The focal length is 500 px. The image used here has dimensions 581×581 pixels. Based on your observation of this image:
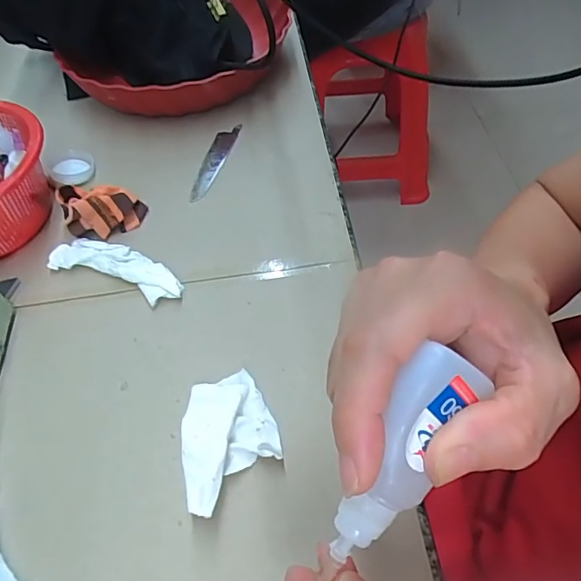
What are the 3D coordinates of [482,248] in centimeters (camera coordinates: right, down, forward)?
(12.9, -2.8, 33.6)

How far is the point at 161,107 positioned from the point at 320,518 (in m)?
0.39

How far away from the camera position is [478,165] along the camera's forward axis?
135.4cm

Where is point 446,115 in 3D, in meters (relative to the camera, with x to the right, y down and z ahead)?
(0.373, -0.417, 1.198)

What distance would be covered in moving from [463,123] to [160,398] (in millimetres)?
1147

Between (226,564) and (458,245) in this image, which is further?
(458,245)

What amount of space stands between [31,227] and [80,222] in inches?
1.80

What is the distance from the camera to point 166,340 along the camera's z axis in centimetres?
36.3

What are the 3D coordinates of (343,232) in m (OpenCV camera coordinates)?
(0.043, -0.047, 0.406)

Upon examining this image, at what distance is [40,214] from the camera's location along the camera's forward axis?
0.42 m

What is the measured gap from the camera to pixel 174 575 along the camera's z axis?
0.894 ft

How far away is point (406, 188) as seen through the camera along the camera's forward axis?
1.35 metres

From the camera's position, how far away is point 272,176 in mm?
453

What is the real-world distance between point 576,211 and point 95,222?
0.35 metres

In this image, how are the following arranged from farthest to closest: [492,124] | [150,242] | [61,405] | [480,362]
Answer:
[492,124]
[150,242]
[61,405]
[480,362]

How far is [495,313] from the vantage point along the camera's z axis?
0.541 feet

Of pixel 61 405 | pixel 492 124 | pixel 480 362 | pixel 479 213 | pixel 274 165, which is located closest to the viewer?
pixel 480 362

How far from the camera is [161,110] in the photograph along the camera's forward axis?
0.49 metres

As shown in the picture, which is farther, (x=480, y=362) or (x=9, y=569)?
(x=9, y=569)

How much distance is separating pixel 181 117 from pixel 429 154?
915 mm

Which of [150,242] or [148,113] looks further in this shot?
[148,113]

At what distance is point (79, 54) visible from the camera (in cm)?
51.9

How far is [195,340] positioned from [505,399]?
0.24m
